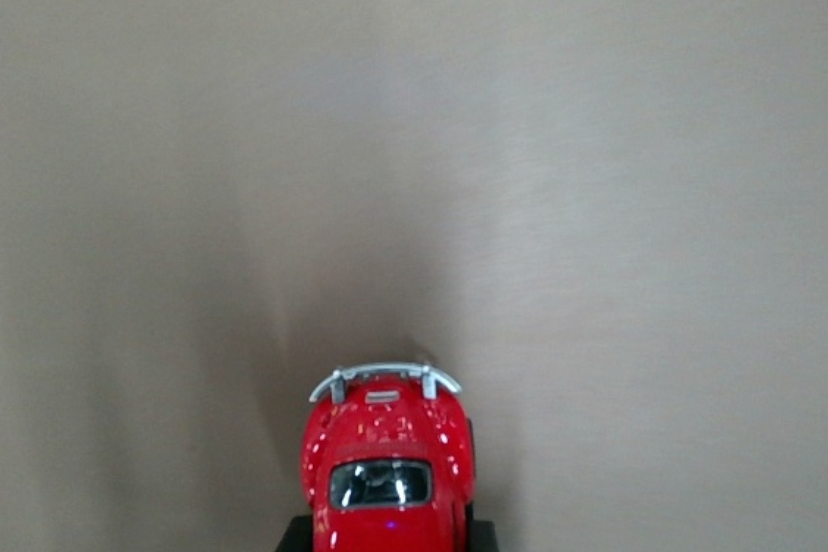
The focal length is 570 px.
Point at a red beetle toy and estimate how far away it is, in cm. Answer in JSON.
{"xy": [388, 536], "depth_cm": 13.3}
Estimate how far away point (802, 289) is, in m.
0.166
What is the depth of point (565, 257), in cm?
16.2
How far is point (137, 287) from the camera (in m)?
0.158
